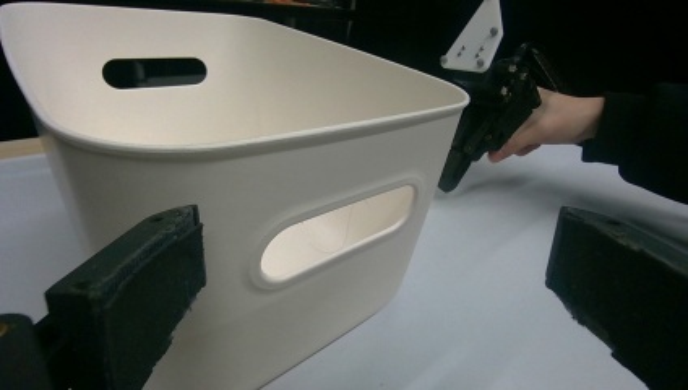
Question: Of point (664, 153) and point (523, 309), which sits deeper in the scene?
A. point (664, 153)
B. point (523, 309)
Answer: A

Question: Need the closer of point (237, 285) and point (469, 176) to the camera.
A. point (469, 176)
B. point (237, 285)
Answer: B

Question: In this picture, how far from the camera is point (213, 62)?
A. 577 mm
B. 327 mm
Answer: B

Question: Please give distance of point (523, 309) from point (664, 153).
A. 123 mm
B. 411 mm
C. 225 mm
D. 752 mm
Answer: C

